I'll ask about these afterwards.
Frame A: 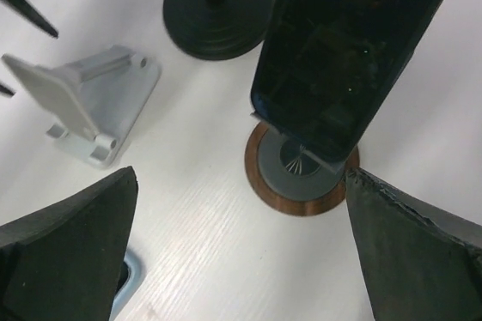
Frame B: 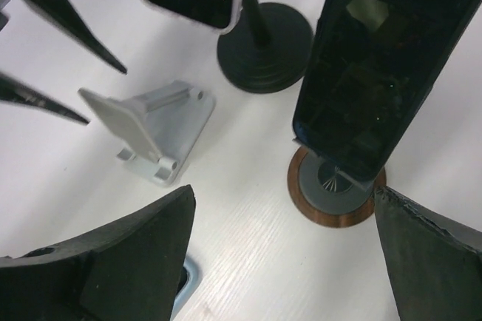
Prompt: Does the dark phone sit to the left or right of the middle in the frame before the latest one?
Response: right

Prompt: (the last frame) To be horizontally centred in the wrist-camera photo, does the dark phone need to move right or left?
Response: left

